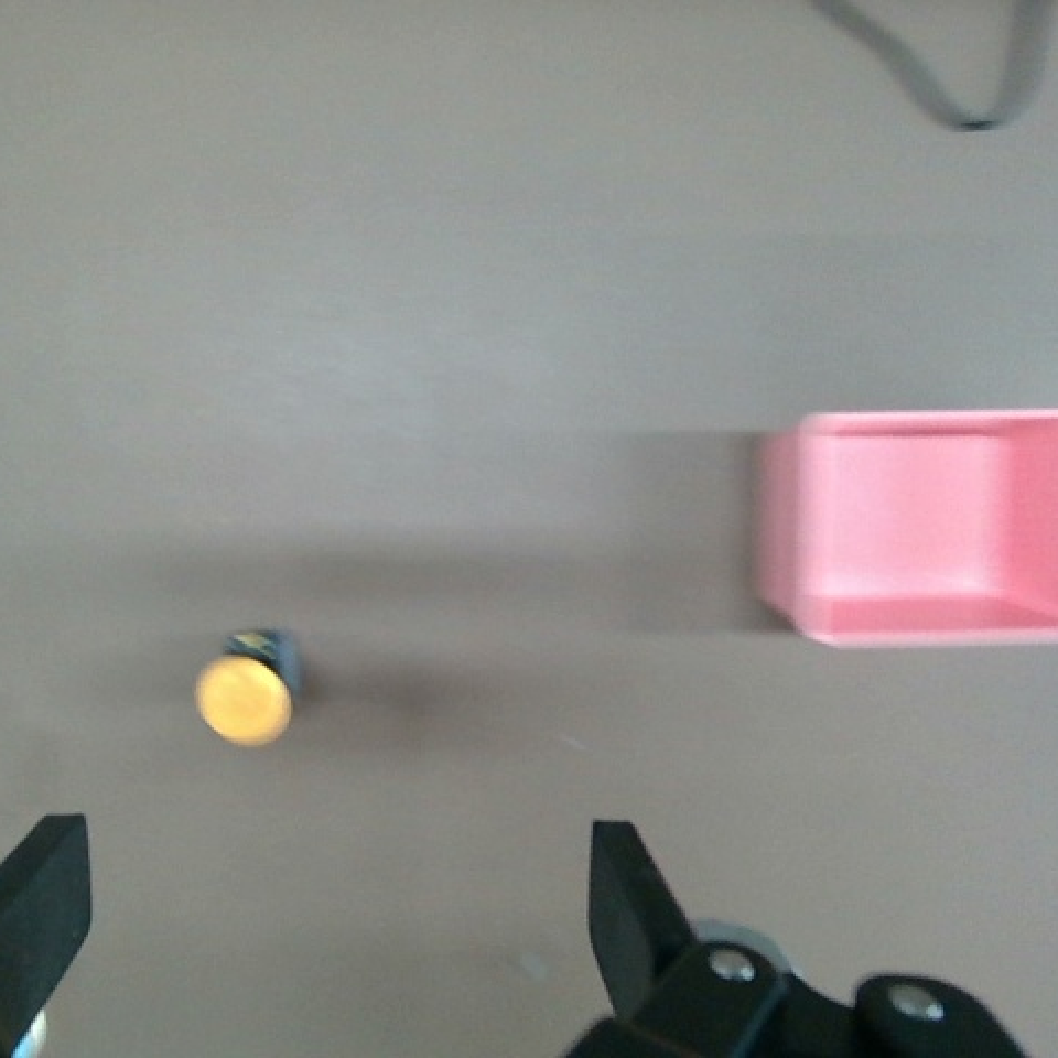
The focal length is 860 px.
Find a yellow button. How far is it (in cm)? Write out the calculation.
Pixel: (245, 699)
Edges: (208, 666), (277, 734)
Span in pixels = √((277 − 208)² + (734 − 666)²) = 97 px
Real span ≈ 4.5 cm
Distance = focal length × real span / span in pixels = 860 × 4.5 / 97 = 39.9 cm
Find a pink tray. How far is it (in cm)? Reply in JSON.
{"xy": [915, 527], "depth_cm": 46.7}
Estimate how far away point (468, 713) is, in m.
0.474
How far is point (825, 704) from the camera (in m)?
0.477
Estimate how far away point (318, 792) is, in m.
0.477
